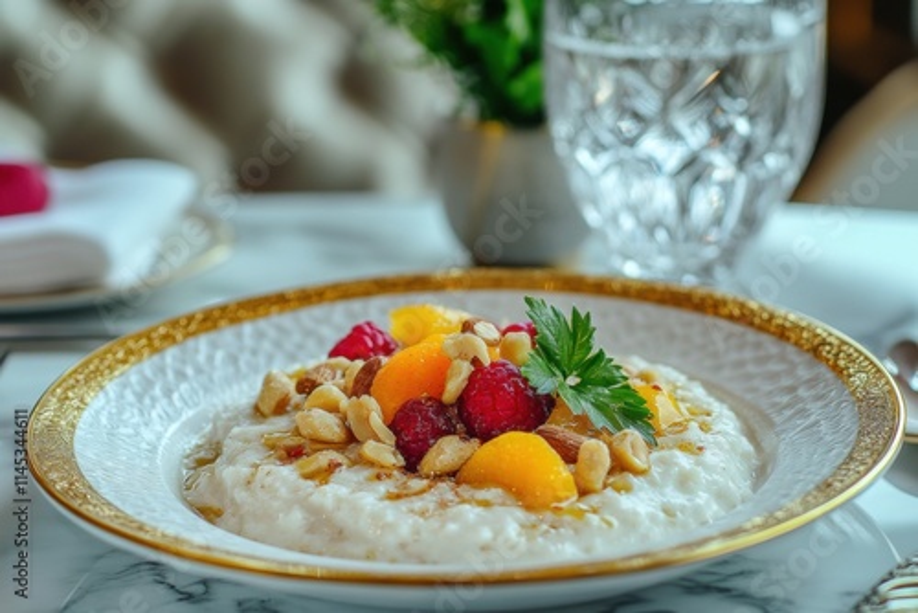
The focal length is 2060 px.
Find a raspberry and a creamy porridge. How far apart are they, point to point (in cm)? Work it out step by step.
Raspberry: pixel (500, 402), depth ≈ 57.3 cm
Creamy porridge: pixel (461, 476), depth ≈ 55.7 cm
Gap across the image ≈ 2.2 cm
Depth gap = 57.3 - 55.7 = 1.6 cm
Total distance = sqrt(gap across the image^2 + depth gap^2) = sqrt(2.2^2 + 1.6^2) = 2.7 cm
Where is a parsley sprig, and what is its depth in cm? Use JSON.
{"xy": [582, 371], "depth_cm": 58.0}
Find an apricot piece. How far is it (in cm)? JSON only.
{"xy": [522, 470], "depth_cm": 54.4}
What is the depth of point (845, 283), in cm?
82.3
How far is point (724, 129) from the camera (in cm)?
78.2
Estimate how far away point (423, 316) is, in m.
0.63
